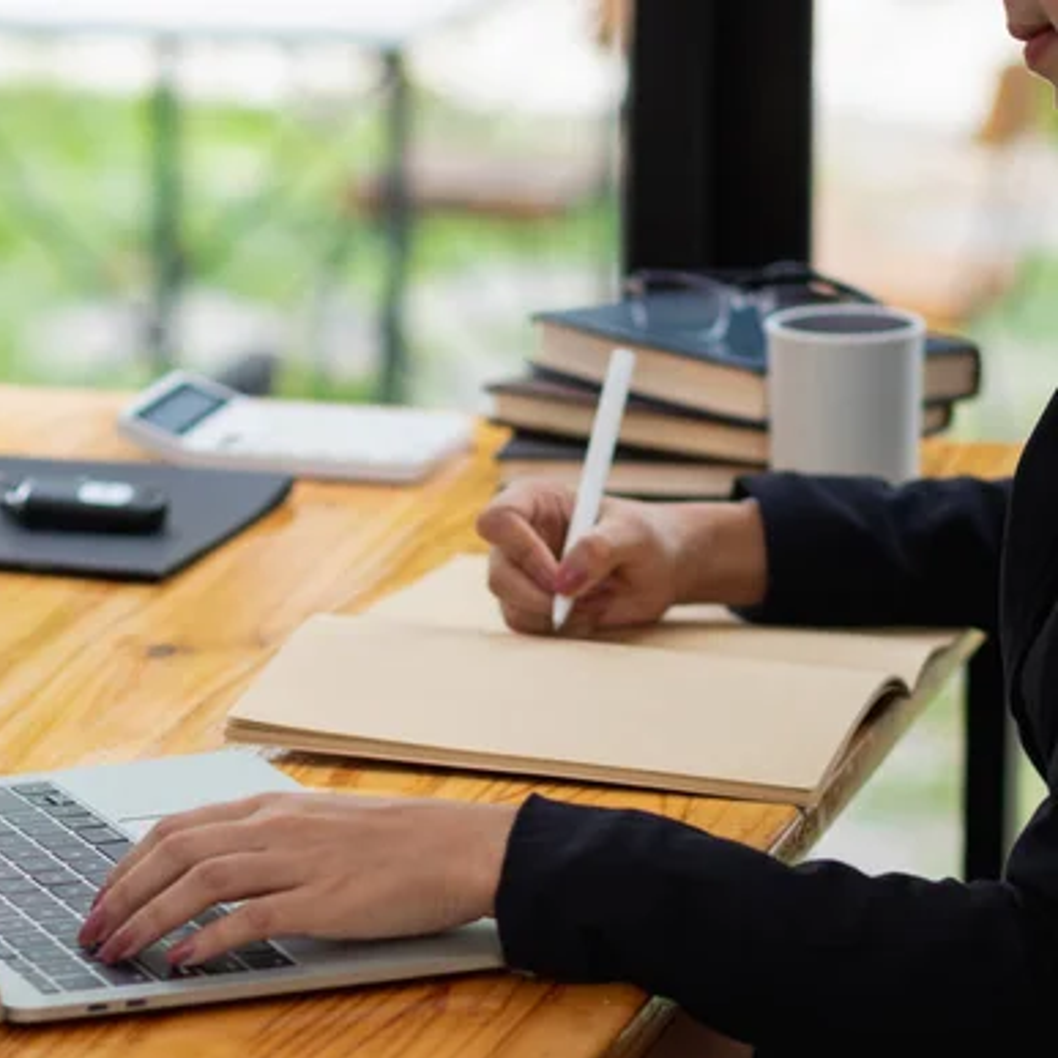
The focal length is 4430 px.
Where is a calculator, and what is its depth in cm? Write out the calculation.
Pixel: (291, 433)
Edge pixels: (118, 416), (468, 446)
Apparent size = √((468 − 118)² + (446 − 416)²) = 351 px
True size ≈ 20.1 cm
Depth = focal length × true size ÷ apparent size = 4430 × 20.1 ÷ 351 = 253.7 cm
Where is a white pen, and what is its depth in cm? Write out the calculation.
Pixel: (597, 460)
Edge pixels: (556, 627), (624, 351)
Apparent size = √((624 − 556)² + (627 − 351)²) = 284 px
True size ≈ 14.1 cm
Depth = focal length × true size ÷ apparent size = 4430 × 14.1 ÷ 284 = 219.9 cm
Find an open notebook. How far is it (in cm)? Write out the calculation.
Pixel: (589, 693)
Edge pixels: (250, 687), (928, 698)
Apparent size = √((928 − 250)² + (698 − 687)²) = 678 px
True size ≈ 31.0 cm
Depth = focal length × true size ÷ apparent size = 4430 × 31.0 ÷ 678 = 202.6 cm
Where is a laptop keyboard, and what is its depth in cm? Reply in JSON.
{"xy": [58, 892], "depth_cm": 180.7}
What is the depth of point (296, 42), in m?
3.295
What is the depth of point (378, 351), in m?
3.370
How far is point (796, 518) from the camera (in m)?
2.201
